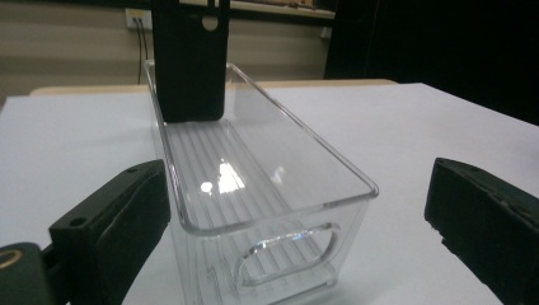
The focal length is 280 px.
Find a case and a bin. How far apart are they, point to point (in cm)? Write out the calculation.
Case: pixel (190, 60), depth ≈ 30.5 cm
Bin: pixel (254, 184), depth ≈ 25.6 cm
Difference across the image ≈ 15.2 cm
Depth difference = 30.5 − 25.6 = 4.9 cm
Total distance = √(difference across the image² + depth difference²) = √(15.2² + 4.9²) = 16.0 cm
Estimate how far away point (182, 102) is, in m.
0.328
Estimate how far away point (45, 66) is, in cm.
119.4
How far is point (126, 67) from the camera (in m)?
1.360
